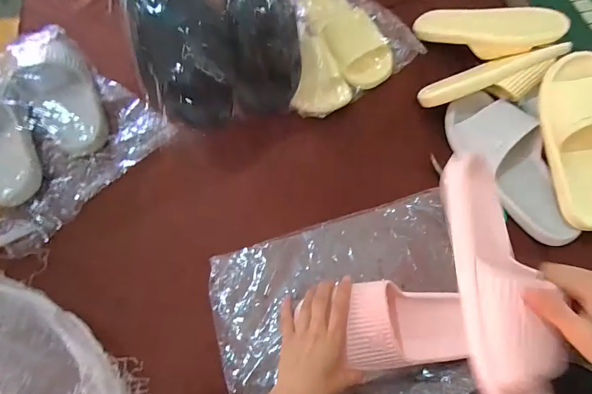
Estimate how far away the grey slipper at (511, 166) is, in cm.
56.8
